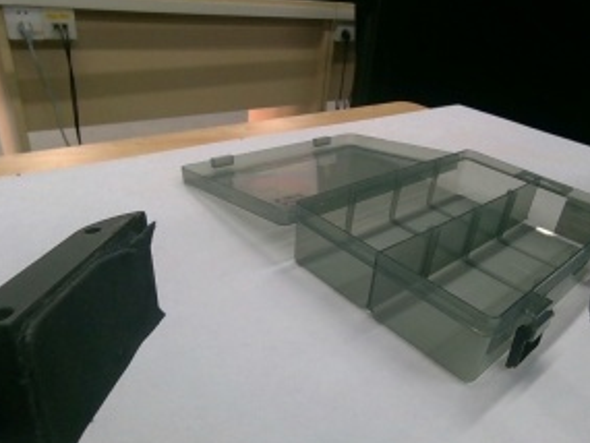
what's the real distance the point at <203, 42> to the point at <334, 402>
A: 1.515 m B: 0.605 m C: 0.957 m D: 2.397 m
Answer:
A
Could you estimate how far the point at <334, 402> is from the camera?
A: 0.133 m B: 0.191 m
Answer:
B
I need the actual distance from the point at <226, 162> to the point at <388, 71>, not the on-screen one.
A: 0.479 m B: 0.778 m C: 0.295 m
Answer:
B
Give the depth of the point at <164, 257> relative to the camera.
A: 0.278 m B: 0.564 m
Answer:
A
depth from camera for the point at <141, 379>
A: 0.333 m B: 0.197 m C: 0.560 m D: 0.943 m
Answer:
B
Give me the depth of the point at <388, 71>.
A: 1.050 m B: 2.250 m C: 0.490 m D: 4.821 m
Answer:
A
Please tell me the depth of the point at <25, 61> as seen from the camera.
A: 2.054 m B: 1.306 m
Answer:
B
How far is the point at <203, 42> from me, looking through this camera?
A: 1.511 m B: 0.951 m
Answer:
A
